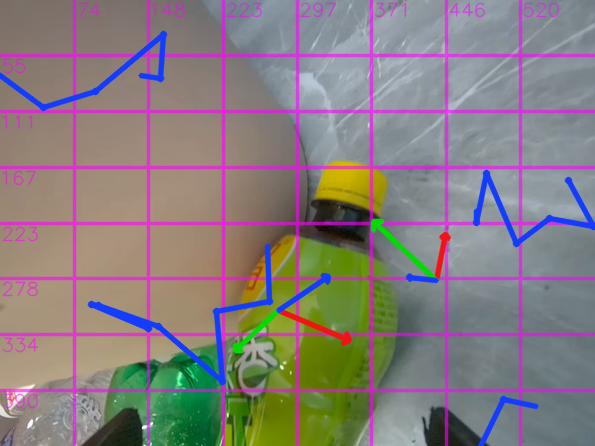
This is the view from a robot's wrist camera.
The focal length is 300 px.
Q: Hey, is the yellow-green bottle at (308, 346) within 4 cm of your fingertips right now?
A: yep
